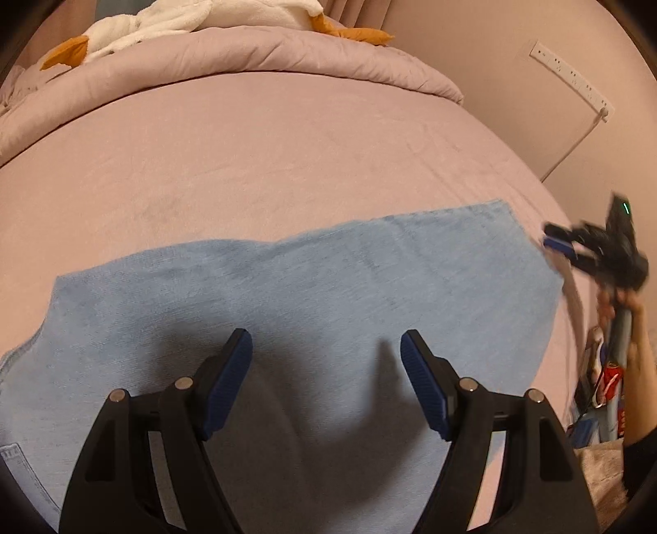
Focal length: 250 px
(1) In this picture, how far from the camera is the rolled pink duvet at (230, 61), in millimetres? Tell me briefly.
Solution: Around 261 mm.
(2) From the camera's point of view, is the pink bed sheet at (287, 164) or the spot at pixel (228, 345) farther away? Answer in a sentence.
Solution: The pink bed sheet at (287, 164) is further.
